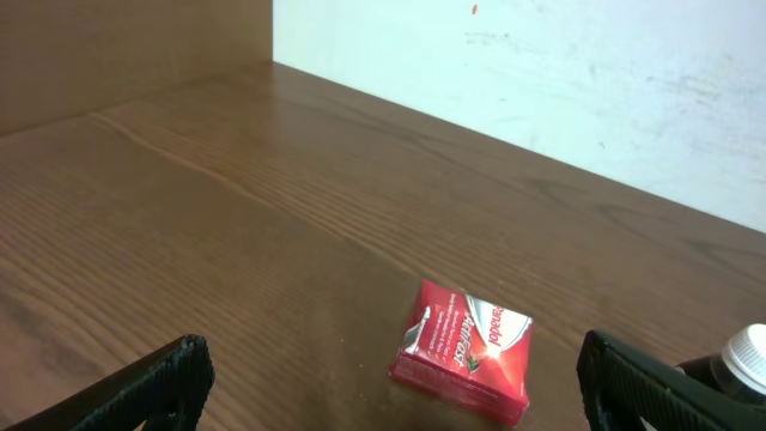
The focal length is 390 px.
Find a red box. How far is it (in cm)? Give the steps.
Pixel: (463, 351)
Opposite edges: (408, 328), (524, 372)
Size in the image = √((524 - 408)² + (372 - 328)²) = 124 px
Actual size ≈ 7.8 cm
Depth = focal length × actual size / size in the image = 390 × 7.8 / 124 = 24.5 cm
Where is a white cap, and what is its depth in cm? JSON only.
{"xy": [743, 353], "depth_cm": 19.0}
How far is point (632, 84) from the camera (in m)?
0.48
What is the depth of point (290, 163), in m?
0.46
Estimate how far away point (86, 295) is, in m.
0.28
